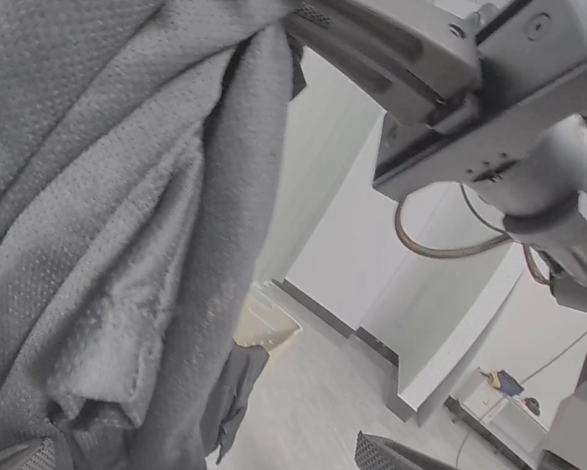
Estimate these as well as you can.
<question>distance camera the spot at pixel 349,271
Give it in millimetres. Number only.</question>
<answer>2517</answer>
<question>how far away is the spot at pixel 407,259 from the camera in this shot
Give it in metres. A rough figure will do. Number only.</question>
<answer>2.48</answer>
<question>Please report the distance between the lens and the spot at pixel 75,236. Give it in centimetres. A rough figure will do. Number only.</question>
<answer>6</answer>
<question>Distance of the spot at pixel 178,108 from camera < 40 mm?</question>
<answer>no</answer>
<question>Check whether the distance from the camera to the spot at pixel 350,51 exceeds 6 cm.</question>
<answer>yes</answer>
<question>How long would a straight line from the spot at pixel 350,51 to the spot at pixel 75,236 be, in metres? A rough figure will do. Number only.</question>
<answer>0.11</answer>
